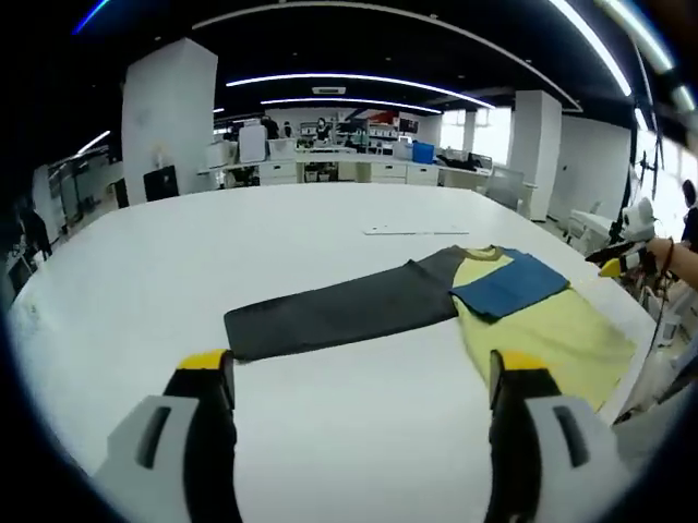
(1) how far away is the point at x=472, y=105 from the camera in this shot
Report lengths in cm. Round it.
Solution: around 497 cm
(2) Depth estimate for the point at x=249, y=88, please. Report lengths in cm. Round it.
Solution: around 426 cm
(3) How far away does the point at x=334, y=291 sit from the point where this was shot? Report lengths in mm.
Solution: around 336 mm
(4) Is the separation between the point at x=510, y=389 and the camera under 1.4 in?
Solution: nope
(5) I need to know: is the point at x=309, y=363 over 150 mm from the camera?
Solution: yep
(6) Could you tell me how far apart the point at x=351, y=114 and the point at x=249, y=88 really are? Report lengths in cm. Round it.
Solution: around 318 cm
